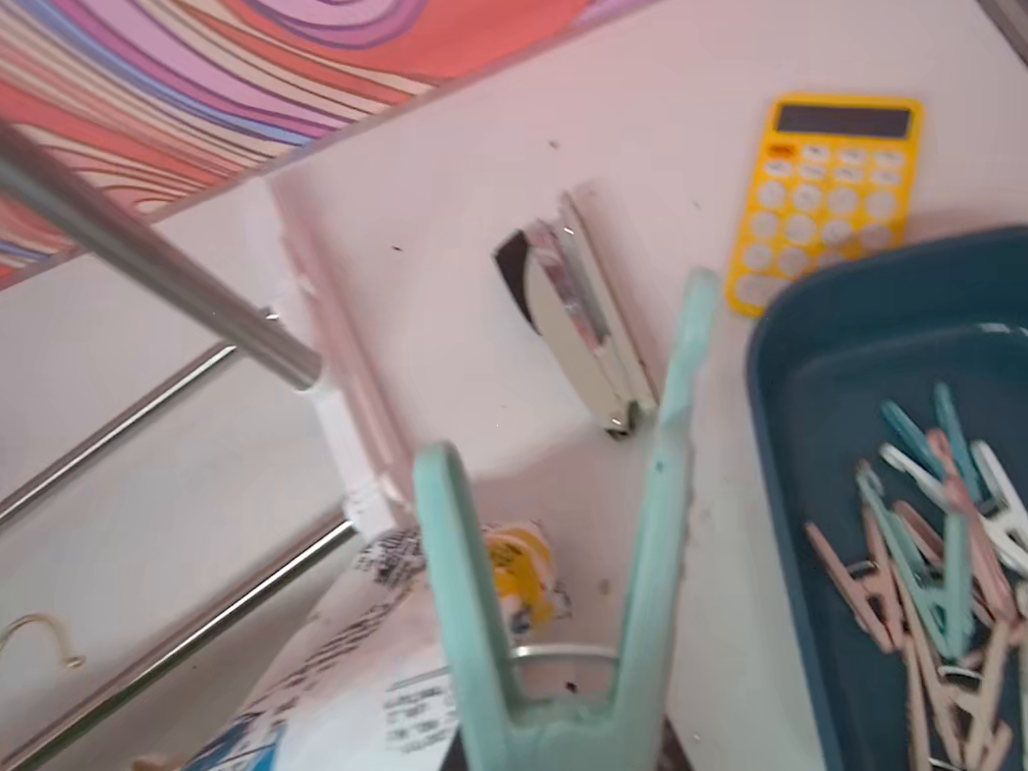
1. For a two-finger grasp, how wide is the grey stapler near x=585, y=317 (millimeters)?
49 millimeters
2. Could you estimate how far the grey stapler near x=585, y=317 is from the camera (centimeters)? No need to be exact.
40 centimeters
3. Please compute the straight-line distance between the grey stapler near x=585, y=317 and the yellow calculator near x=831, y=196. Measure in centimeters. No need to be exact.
16 centimeters
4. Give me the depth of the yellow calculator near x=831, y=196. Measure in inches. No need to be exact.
15 inches
